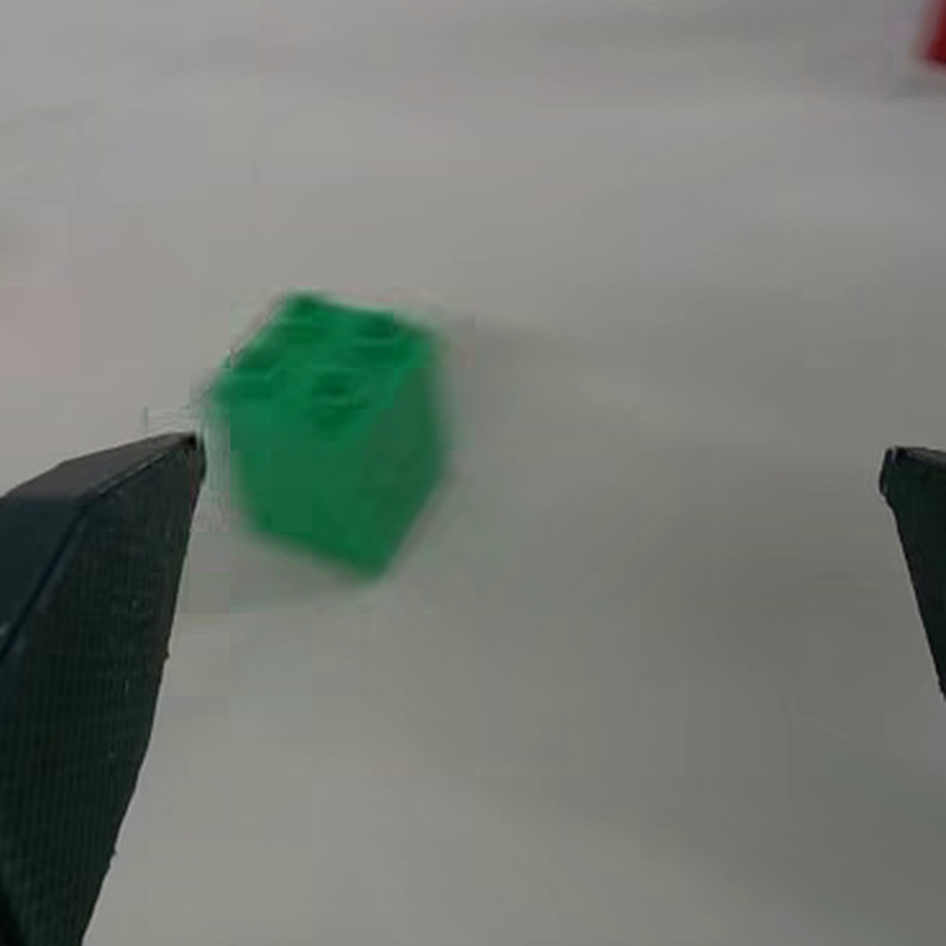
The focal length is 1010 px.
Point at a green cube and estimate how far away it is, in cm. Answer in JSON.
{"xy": [325, 402], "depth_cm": 17.3}
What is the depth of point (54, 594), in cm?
6.7
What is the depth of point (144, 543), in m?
0.08
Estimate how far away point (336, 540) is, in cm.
18.5
